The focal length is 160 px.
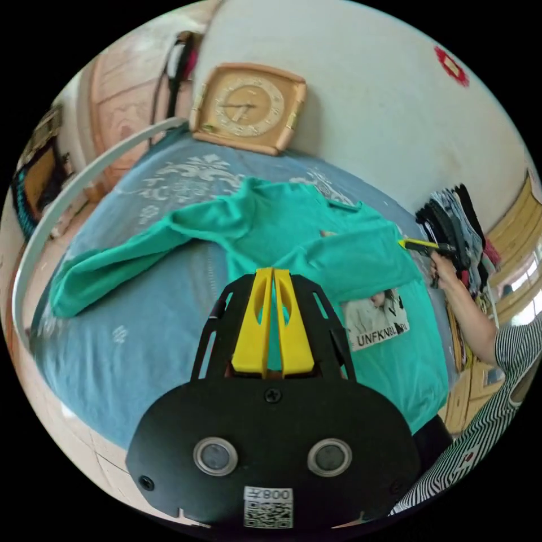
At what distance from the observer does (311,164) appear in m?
0.62

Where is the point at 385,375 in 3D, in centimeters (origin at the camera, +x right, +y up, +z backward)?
(25.0, -21.9, -25.7)

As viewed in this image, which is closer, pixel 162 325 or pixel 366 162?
pixel 162 325

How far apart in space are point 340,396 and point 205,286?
0.25m

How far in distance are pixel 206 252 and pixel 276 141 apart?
587 millimetres

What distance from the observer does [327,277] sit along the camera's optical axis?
0.33 m

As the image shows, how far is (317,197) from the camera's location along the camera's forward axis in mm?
439

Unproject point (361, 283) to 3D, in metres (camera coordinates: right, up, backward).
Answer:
(0.215, -0.017, -0.350)

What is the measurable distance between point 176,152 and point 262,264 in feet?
1.86

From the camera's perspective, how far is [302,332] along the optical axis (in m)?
0.07

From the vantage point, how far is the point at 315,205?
0.44 meters

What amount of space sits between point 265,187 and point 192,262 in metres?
0.28

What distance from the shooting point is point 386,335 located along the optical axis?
0.30 meters

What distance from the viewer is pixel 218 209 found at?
0.28m

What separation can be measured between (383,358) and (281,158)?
2.516 feet

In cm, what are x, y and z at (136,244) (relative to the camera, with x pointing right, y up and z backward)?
(-22.5, 5.3, -20.2)

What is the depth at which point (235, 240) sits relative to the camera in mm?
285

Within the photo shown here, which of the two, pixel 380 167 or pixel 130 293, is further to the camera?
pixel 380 167

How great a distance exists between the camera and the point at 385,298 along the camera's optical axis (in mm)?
359

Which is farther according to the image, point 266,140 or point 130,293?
point 266,140

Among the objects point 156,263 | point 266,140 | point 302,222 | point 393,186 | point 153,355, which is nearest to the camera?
point 153,355

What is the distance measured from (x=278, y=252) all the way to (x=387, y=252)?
15.64 inches

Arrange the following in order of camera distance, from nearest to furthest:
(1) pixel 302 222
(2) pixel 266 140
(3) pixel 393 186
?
(1) pixel 302 222, (2) pixel 266 140, (3) pixel 393 186
